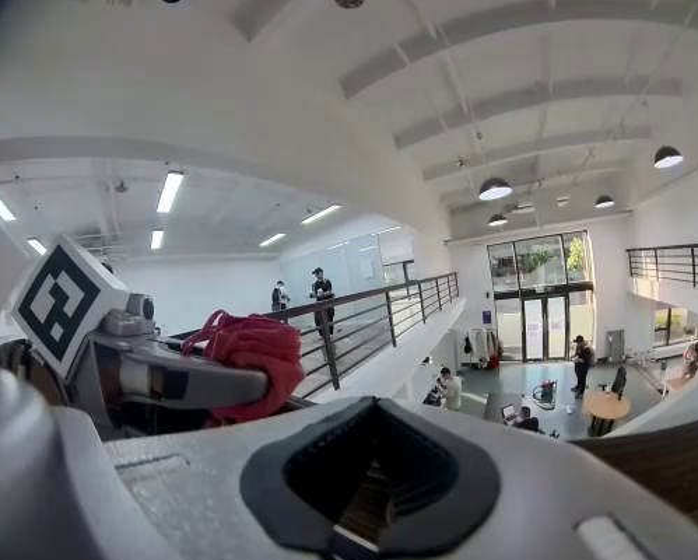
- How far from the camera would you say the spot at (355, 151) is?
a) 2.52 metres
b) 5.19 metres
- a
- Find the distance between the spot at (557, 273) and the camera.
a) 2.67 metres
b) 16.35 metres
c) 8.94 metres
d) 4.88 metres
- d
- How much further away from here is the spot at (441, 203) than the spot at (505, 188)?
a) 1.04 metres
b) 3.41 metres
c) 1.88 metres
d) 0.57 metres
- b
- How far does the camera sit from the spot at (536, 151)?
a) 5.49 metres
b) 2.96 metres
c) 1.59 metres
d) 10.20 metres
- b
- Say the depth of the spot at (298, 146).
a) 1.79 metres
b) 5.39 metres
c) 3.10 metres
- a
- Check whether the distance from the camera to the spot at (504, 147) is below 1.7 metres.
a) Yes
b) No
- b
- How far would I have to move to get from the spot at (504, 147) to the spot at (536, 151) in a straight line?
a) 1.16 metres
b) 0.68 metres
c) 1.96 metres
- b
